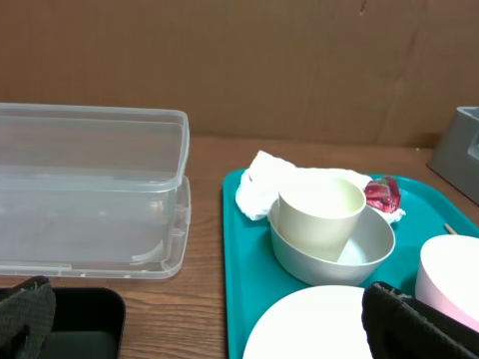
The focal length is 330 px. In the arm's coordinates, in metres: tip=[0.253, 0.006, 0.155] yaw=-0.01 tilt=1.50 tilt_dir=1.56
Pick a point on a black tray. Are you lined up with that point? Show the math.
Black tray: at (86, 333)
Where the gripper would land if lowered straight down: below the picture
Gap right in the picture ≈ -0.085 m
Gap up in the picture ≈ 0.091 m
Picture right, in the arm's axes = (cos(yaw), sin(yaw)) = (cos(-0.01), sin(-0.01)) = (1.000, -0.010)
Picture up, in the arm's axes = (-sin(yaw), cos(yaw)) = (0.010, 1.000)
Move = gap right * picture right + gap up * picture up = -0.085 * (1.000, -0.010) + 0.091 * (0.010, 1.000) = (-0.084, 0.092) m
New position = tip + move = (0.253, 0.006) + (-0.084, 0.092) = (0.169, 0.098) m
Distance to move = sqrt((-0.084)^2 + 0.092^2) = 0.125 m
Lined up (within 0.02 m)? 0.125 >= 0.02, so no
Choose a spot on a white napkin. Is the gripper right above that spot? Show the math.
White napkin: at (265, 174)
Where the gripper would land if lowered straight down: below the picture
Gap right in the picture ≈ 0.084 m
Gap up in the picture ≈ 0.322 m
Picture right, in the arm's axes = (cos(yaw), sin(yaw)) = (cos(-0.01), sin(-0.01)) = (1.000, -0.010)
Picture up, in the arm's axes = (-sin(yaw), cos(yaw)) = (0.010, 1.000)
Move = gap right * picture right + gap up * picture up = 0.084 * (1.000, -0.010) + 0.322 * (0.010, 1.000) = (0.087, 0.321) m
New position = tip + move = (0.253, 0.006) + (0.087, 0.321) = (0.340, 0.327) m
Distance to move = sqrt(0.087^2 + 0.321^2) = 0.333 m
Lined up (within 0.02 m)? 0.333 >= 0.02, so no
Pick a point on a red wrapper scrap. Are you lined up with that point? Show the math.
Red wrapper scrap: at (381, 190)
Where the gripper would land if lowered straight down: below the picture
Gap right in the picture ≈ 0.222 m
Gap up in the picture ≈ 0.278 m
Picture right, in the arm's axes = (cos(yaw), sin(yaw)) = (cos(-0.01), sin(-0.01)) = (1.000, -0.010)
Picture up, in the arm's axes = (-sin(yaw), cos(yaw)) = (0.010, 1.000)
Move = gap right * picture right + gap up * picture up = 0.222 * (1.000, -0.010) + 0.278 * (0.010, 1.000) = (0.225, 0.276) m
New position = tip + move = (0.253, 0.006) + (0.225, 0.276) = (0.478, 0.282) m
Distance to move = sqrt(0.225^2 + 0.276^2) = 0.356 m
Lined up (within 0.02 m)? 0.356 >= 0.02, so no
